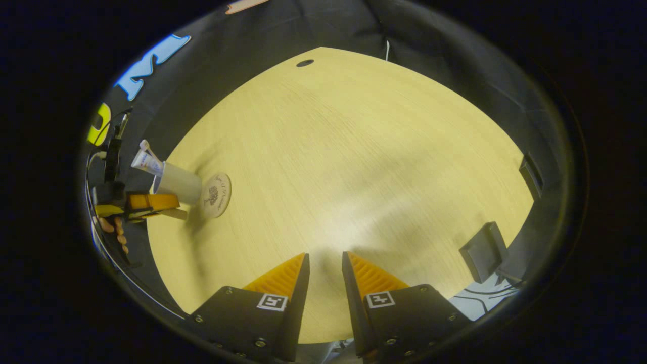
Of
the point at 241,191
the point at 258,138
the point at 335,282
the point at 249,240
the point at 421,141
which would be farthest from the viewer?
the point at 258,138

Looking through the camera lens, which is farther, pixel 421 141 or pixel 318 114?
pixel 318 114

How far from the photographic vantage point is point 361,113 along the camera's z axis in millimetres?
226

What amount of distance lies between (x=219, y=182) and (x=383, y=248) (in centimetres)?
30.5

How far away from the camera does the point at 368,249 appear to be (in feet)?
0.54

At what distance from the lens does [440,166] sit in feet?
0.55

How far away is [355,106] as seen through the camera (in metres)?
0.23

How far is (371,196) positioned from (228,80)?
0.62 m

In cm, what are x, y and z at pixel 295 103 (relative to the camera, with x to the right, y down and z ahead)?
(-5.7, -18.6, 28.0)

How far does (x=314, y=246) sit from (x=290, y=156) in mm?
150

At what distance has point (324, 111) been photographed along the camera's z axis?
25.0 centimetres

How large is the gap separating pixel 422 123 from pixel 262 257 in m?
0.32

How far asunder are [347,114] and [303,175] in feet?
0.43

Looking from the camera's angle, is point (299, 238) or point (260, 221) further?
point (260, 221)

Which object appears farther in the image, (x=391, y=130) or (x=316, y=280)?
(x=391, y=130)

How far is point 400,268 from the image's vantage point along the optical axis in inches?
5.73

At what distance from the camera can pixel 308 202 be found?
20.6cm

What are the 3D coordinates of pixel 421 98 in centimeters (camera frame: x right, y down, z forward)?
(16.6, -16.9, 20.3)

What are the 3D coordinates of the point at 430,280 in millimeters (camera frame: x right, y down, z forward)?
(123, 125, 127)

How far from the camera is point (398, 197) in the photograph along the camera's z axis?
0.568 feet

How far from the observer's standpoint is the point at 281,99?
0.987ft

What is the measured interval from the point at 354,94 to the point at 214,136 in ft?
1.20

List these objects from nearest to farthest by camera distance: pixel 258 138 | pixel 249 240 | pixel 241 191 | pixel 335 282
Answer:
pixel 335 282
pixel 249 240
pixel 241 191
pixel 258 138
